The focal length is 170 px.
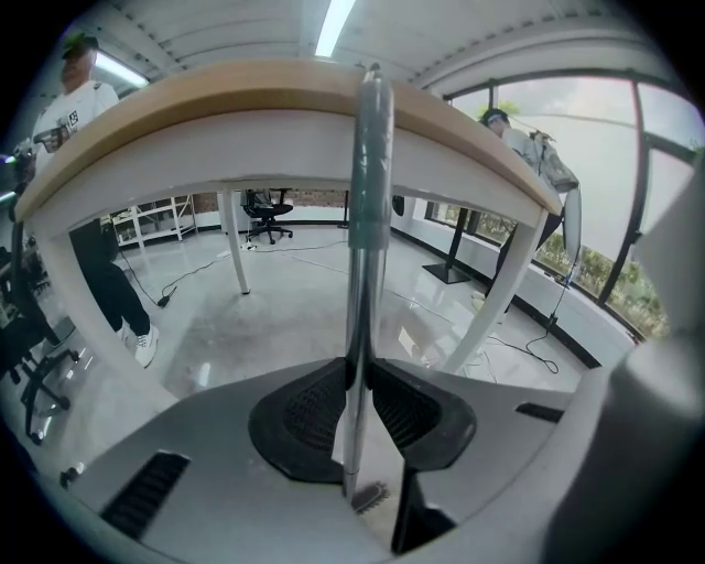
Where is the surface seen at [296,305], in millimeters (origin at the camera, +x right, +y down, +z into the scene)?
(-328, 128, 900)

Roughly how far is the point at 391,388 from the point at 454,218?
2.563 meters

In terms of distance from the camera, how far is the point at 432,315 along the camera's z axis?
3.093 ft

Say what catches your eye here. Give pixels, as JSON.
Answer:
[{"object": "wooden table", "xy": [221, 100]}]

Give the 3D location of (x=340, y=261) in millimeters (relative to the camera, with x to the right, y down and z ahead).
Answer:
(-131, -192, 1490)

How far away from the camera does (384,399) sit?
0.279 feet

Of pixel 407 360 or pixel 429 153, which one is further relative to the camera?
pixel 407 360

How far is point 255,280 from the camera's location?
1067 mm

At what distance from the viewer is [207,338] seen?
59.7 cm

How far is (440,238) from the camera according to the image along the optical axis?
1.947 m

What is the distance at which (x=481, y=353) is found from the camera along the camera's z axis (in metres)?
0.693

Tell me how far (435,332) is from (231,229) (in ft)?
3.971

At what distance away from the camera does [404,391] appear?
0.070m

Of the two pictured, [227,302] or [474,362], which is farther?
[227,302]

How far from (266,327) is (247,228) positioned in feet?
6.135

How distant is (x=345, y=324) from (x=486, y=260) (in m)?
1.493

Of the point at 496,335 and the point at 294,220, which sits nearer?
the point at 496,335

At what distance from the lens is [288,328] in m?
0.748
